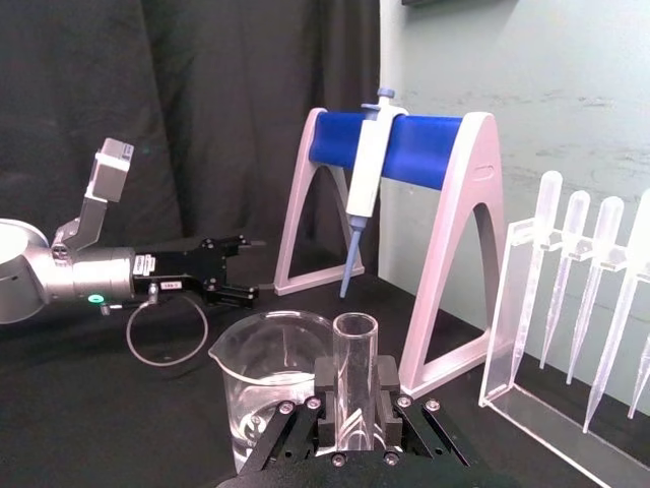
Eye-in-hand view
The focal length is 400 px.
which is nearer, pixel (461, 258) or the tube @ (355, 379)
The tube @ (355, 379)
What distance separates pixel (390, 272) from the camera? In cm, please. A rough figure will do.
112cm
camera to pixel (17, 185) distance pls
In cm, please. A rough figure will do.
70cm
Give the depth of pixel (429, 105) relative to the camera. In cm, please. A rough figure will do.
88cm
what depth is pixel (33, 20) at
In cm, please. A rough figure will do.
63cm
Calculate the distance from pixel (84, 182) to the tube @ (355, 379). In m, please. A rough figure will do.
0.78m
